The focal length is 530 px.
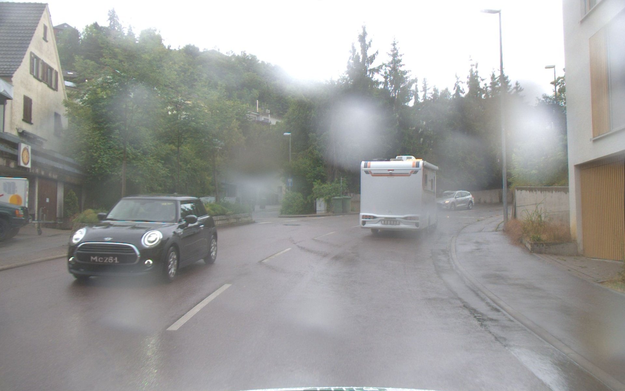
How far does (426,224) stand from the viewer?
59.4 feet

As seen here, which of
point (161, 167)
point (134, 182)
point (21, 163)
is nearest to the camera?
point (21, 163)

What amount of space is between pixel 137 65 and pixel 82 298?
9.67 metres

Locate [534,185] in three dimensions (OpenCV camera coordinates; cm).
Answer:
(739, -22, 1787)

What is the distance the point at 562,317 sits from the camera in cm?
677

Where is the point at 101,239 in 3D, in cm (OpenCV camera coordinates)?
(-335, 71, 817)

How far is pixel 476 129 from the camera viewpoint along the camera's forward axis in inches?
1971

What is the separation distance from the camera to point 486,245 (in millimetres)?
15122

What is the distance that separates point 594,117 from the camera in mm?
12533

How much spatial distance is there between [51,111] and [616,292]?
36.3 meters

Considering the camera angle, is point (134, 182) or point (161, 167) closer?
point (134, 182)

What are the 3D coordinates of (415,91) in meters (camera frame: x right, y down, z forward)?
(8.06, -7.97, 43.44)

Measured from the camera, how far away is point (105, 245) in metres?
8.18

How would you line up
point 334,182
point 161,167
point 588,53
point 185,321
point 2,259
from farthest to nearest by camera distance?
1. point 161,167
2. point 334,182
3. point 588,53
4. point 2,259
5. point 185,321

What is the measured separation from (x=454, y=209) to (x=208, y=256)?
31721mm

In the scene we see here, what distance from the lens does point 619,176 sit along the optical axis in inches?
468

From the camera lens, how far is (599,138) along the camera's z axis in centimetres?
1235

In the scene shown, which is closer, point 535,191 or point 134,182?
point 535,191

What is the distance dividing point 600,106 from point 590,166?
1582 mm

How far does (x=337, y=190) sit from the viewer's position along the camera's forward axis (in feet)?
120

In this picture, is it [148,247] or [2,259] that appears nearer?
[148,247]

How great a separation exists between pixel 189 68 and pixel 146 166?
15.4m

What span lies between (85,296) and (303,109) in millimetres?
53346
